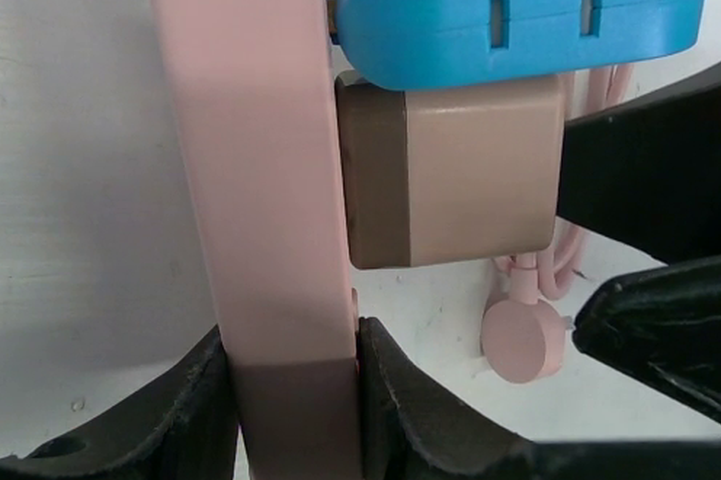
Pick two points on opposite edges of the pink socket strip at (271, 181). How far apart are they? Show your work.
Real size ≈ 2.6 cm
Opposite edges: (191, 189), (340, 176)
Apparent size = √((340 - 191)² + (189 - 176)²) = 150 px
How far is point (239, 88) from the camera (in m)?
0.092
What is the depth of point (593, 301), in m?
0.099
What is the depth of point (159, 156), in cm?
16.2
